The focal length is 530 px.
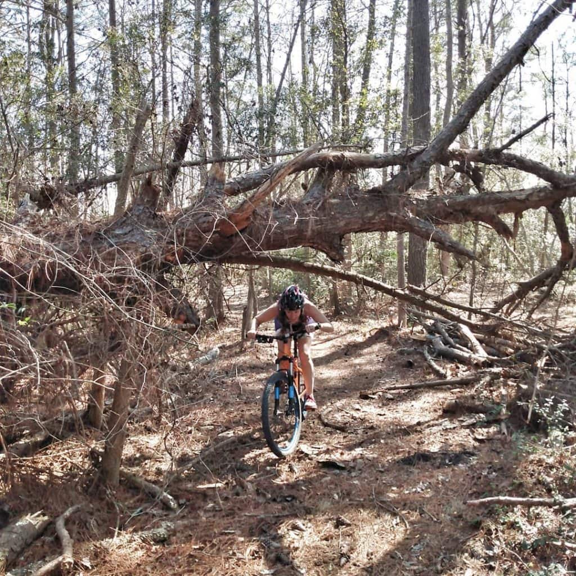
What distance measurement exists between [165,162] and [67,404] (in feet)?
7.97

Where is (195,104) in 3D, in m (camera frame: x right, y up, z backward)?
(-0.88, 1.74, -5.02)

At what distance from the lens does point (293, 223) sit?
5.26 m

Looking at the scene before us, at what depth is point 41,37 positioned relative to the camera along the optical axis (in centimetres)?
1353

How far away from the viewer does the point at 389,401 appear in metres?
7.49

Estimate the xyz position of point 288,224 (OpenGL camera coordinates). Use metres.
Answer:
(0.01, 0.63, -5.27)

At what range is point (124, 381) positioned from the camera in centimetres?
423

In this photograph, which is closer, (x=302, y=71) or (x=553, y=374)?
(x=553, y=374)

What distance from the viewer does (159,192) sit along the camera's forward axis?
4.91m

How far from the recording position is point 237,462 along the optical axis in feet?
18.2

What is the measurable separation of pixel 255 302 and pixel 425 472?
6500 millimetres

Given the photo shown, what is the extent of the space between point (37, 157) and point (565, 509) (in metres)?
8.40

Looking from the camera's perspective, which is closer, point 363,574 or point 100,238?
point 363,574

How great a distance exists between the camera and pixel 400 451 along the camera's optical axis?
581 centimetres

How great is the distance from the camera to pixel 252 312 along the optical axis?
10.9 metres

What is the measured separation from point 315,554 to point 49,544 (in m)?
2.00

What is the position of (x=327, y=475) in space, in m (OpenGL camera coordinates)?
(0.39, -1.88, -5.30)

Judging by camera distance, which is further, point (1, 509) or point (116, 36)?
point (116, 36)

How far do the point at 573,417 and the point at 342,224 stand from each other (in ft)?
10.1

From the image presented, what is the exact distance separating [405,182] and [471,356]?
12.1ft

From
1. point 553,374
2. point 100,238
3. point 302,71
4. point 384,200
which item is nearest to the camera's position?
point 100,238

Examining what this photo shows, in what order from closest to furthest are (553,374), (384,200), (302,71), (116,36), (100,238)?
(100,238) < (384,200) < (553,374) < (116,36) < (302,71)

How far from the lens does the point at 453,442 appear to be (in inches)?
234
